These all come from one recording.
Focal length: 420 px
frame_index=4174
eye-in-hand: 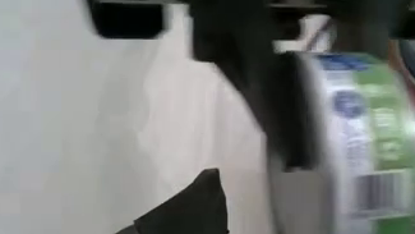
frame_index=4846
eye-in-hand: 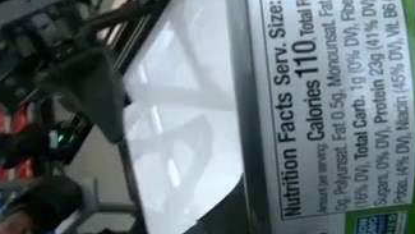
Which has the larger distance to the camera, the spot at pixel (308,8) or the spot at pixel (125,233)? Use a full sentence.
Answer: Ranking the spot at pixel (308,8) and the spot at pixel (125,233) by depth, the farther comes out as the spot at pixel (125,233).
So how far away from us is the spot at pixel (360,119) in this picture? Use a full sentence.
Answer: The photo places the spot at pixel (360,119) at a depth of 2.6 in.
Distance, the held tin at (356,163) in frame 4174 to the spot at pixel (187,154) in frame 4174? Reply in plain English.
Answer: Straight-line distance, the held tin at (356,163) in frame 4174 to the spot at pixel (187,154) in frame 4174: 12.1 in.
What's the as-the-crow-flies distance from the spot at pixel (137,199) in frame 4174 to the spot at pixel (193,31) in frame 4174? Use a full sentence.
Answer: The distance of the spot at pixel (137,199) in frame 4174 from the spot at pixel (193,31) in frame 4174 is about 9.0 in.
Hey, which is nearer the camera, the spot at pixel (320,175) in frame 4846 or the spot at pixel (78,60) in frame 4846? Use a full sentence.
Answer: Between the spot at pixel (320,175) in frame 4846 and the spot at pixel (78,60) in frame 4846, the lens is nearest to the spot at pixel (320,175) in frame 4846.
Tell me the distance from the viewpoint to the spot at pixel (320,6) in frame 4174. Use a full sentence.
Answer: The distance between the lens and the spot at pixel (320,6) in frame 4174 is 7.4 in.
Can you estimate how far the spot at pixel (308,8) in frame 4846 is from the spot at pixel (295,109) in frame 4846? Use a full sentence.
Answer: Between the spot at pixel (295,109) in frame 4846 and the spot at pixel (308,8) in frame 4846, the distance is 0.7 in.
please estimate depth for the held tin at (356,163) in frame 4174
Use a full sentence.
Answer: Along the camera's viewing axis, the held tin at (356,163) in frame 4174 is 4.4 in out.
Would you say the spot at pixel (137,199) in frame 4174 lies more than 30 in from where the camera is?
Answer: Nope
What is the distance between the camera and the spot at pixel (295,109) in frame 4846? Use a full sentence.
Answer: The z-distance from the camera to the spot at pixel (295,109) in frame 4846 is 2.6 in.
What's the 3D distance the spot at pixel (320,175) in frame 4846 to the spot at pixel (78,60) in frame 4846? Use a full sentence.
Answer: The estimated distance from the spot at pixel (78,60) in frame 4846 to the spot at pixel (320,175) in frame 4846 is 13.2 in.
